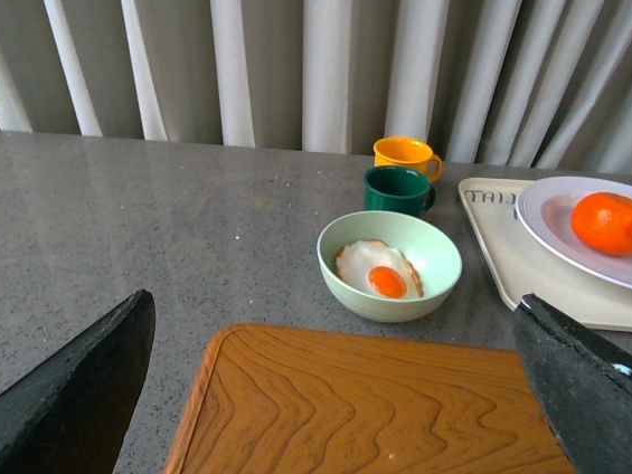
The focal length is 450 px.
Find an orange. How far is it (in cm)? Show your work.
Location: (607, 221)
Edges: (609, 192), (609, 254)
Apparent span = 254 - 192 = 62 px
Physical span: about 6.6 cm
Distance = focal length * physical span / apparent span = 450 * 6.6 / 62 = 47.9 cm
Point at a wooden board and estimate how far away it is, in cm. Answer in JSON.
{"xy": [286, 400], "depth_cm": 32.1}
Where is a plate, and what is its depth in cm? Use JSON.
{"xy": [545, 202], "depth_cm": 54.4}
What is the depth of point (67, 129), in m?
0.782
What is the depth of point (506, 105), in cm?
62.6
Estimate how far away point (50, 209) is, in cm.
56.1
